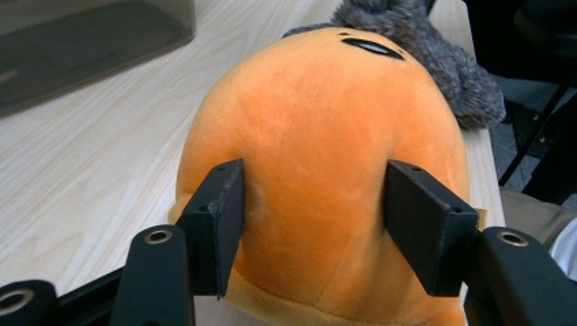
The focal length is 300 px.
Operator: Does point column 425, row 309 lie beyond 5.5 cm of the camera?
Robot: yes
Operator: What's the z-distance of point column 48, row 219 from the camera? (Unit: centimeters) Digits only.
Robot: 16.8
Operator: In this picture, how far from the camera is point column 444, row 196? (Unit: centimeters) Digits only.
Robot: 7.3
